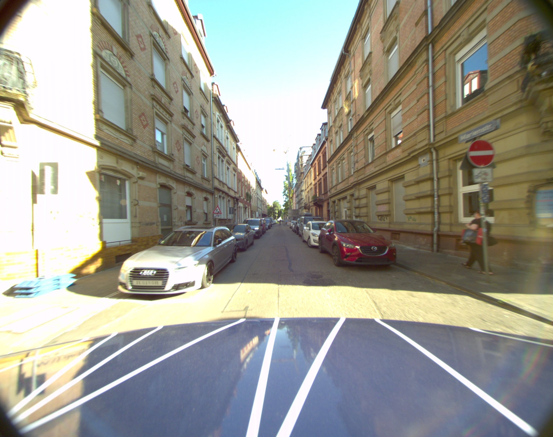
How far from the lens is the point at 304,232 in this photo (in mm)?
12530

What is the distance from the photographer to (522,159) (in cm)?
489

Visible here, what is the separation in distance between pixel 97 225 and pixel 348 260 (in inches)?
306

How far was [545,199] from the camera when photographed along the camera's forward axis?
460 centimetres

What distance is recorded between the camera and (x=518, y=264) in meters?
5.00

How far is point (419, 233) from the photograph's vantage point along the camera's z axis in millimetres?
8121

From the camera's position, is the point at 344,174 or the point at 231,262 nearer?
the point at 231,262

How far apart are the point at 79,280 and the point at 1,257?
1.59 meters

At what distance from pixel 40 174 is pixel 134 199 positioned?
11.0 feet

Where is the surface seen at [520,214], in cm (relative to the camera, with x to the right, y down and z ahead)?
(628, -17, 502)

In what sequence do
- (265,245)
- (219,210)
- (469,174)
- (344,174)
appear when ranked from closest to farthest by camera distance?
(469,174) < (265,245) < (219,210) < (344,174)

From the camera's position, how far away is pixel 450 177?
278 inches

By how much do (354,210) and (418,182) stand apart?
894 cm

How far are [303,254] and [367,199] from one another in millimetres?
7523

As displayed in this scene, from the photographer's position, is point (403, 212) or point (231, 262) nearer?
point (231, 262)

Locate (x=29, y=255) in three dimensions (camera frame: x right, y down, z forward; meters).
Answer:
(-5.74, 0.80, 4.48)

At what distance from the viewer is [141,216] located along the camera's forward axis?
8.09 m

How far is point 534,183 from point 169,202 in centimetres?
1336

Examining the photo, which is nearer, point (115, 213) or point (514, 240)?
point (514, 240)

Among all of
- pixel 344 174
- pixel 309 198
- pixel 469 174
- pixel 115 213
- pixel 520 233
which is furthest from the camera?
pixel 309 198

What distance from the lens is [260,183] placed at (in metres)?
55.9

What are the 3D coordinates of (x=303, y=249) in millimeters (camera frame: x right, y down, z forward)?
(1402, 1542, 10337)

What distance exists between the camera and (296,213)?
182ft
